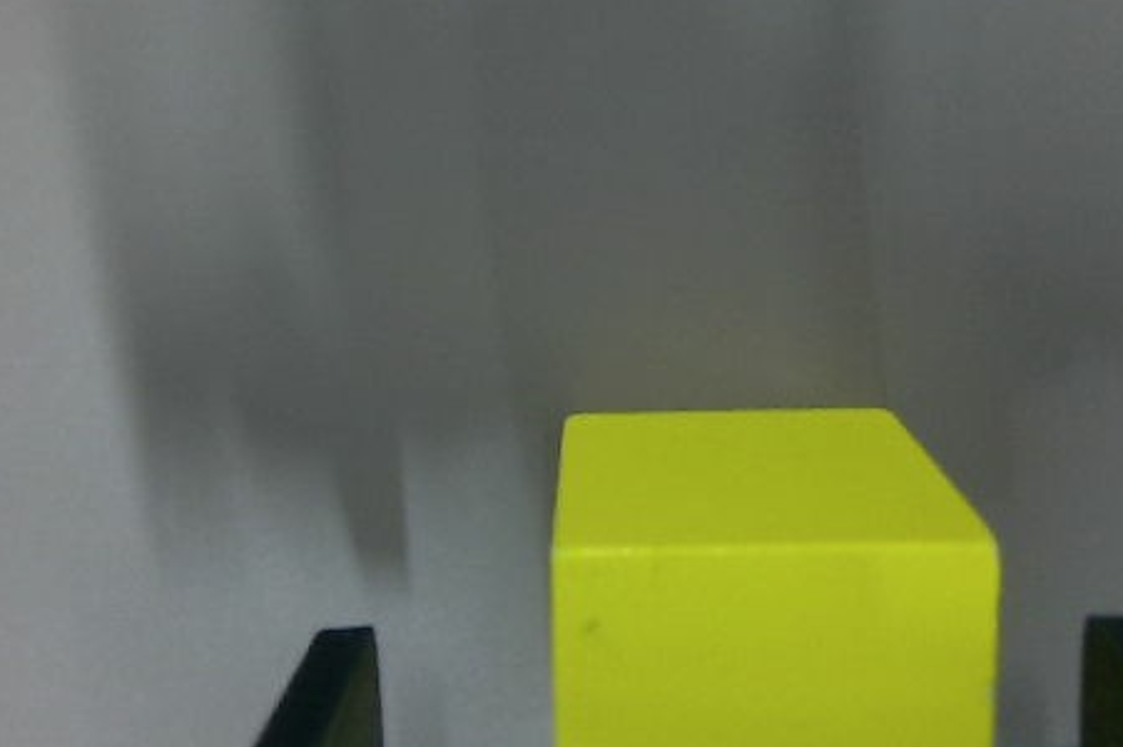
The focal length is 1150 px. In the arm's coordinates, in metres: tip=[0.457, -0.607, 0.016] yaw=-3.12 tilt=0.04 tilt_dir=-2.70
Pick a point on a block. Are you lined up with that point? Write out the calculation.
Block: at (773, 593)
Where the gripper would land: (723, 647)
Offset right in the image ~ 0.002 m
Offset up in the image ~ 0.020 m
Image right, in the arm's axes = (cos(yaw), sin(yaw)) = (cos(-3.12), sin(-3.12)) = (-1.000, -0.022)
Image up, in the arm's axes = (-sin(yaw), cos(yaw)) = (0.022, -1.000)
Move = offset right * image right + offset up * image up = 0.002 * (-1.000, -0.022) + 0.020 * (0.022, -1.000) = (-0.002, -0.020) m
Target = tip + move = (0.457, -0.607) + (-0.002, -0.020) = (0.455, -0.627) m
Distance to move = sqrt((-0.002)**2 + (-0.020)**2) = 0.02010 m
Lined up (within 0.02 m)? 0.02010 >= 0.02, so no
